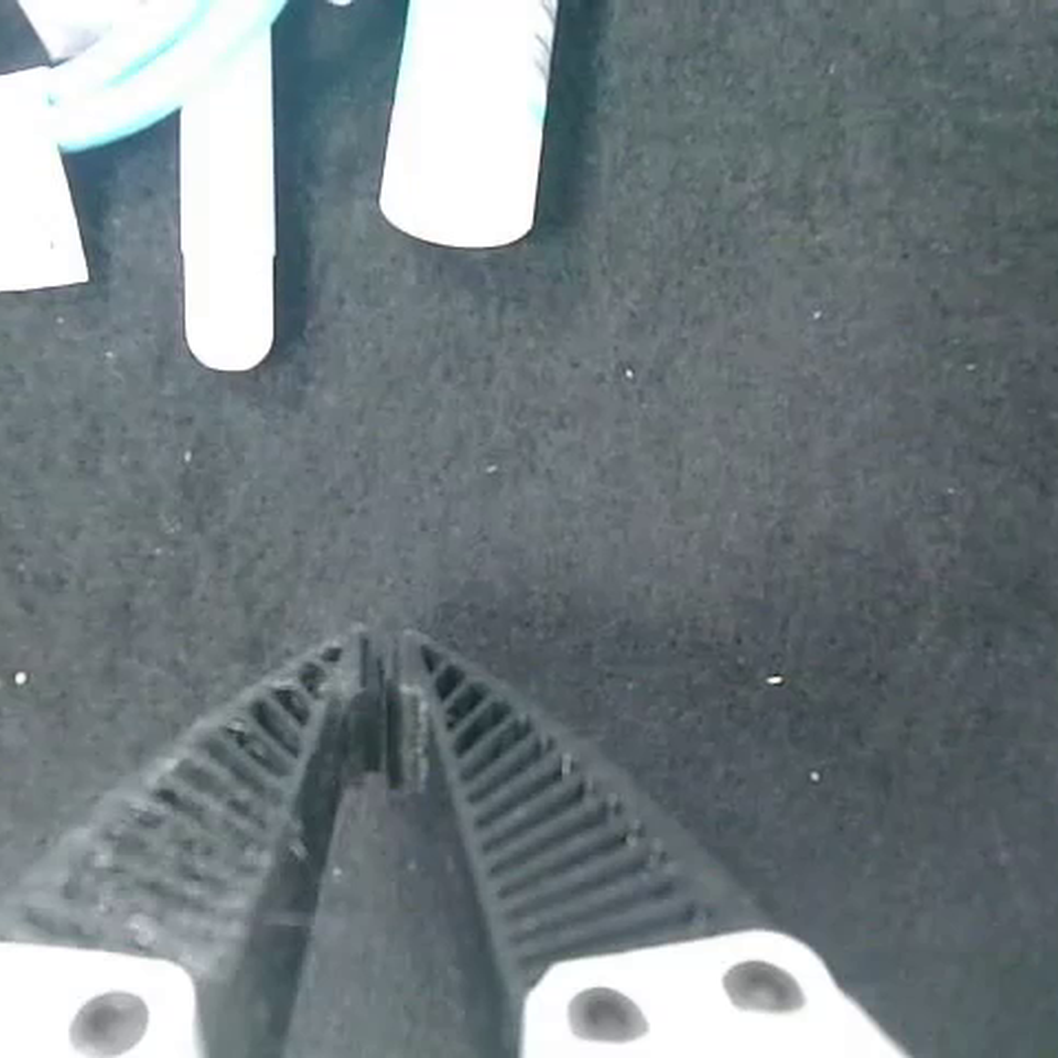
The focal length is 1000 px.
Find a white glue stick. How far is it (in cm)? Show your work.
Pixel: (461, 133)
Edge pixels: (392, 112), (544, 128)
Span in pixels = sqrt((544 - 392)^2 + (128 - 112)^2) = 153 px
Actual span: about 2.2 cm
Distance = focal length * actual span / span in pixels = 1000 * 2.2 / 153 = 14.4 cm
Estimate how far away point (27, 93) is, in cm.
14.2
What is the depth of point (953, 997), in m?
0.149
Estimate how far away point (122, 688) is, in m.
0.160
